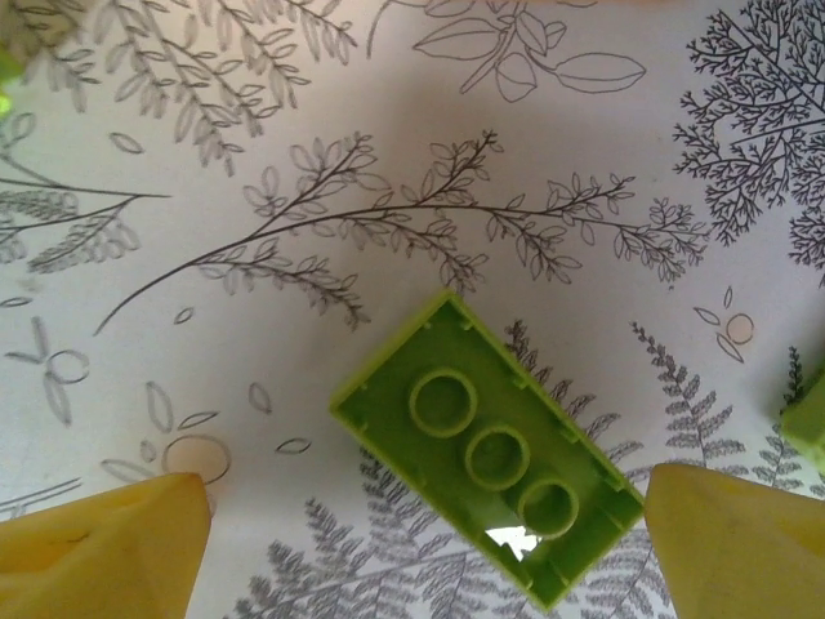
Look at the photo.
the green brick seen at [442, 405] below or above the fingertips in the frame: Above.
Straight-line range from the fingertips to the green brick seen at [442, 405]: 0.017 m.
